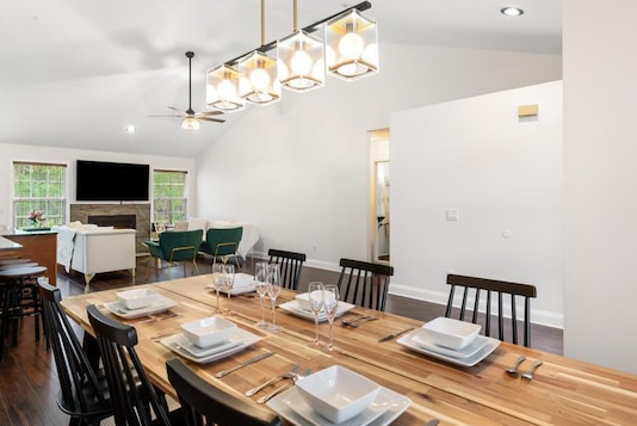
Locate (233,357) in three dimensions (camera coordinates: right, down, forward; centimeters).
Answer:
(-31, 52, 141)

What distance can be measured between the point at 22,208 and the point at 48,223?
0.57 metres

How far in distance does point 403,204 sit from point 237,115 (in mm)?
5365

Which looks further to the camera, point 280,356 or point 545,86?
point 545,86

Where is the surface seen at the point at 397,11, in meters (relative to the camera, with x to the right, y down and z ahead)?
(0.83, -2.12, 4.00)

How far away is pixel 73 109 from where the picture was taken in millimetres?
7054

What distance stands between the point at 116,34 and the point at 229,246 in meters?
3.86

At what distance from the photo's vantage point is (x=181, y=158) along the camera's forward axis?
33.6 feet

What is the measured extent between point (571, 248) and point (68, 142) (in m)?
9.16

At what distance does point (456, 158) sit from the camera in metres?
4.58

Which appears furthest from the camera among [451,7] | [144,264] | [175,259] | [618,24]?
[144,264]

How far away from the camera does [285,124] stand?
7.91m

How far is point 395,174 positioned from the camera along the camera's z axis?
5144 millimetres

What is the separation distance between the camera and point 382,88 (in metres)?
6.31

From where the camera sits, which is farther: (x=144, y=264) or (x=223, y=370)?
(x=144, y=264)

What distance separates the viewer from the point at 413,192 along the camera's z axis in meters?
4.98

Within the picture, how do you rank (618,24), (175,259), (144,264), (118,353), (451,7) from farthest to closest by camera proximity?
1. (144,264)
2. (175,259)
3. (451,7)
4. (618,24)
5. (118,353)

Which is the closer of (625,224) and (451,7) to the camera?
(625,224)

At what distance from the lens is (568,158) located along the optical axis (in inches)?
93.5

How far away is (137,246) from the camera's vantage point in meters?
9.15

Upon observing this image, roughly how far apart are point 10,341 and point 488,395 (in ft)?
13.4

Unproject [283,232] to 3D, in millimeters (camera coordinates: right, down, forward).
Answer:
(-741, 392, 7999)

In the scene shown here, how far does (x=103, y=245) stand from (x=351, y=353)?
5726mm
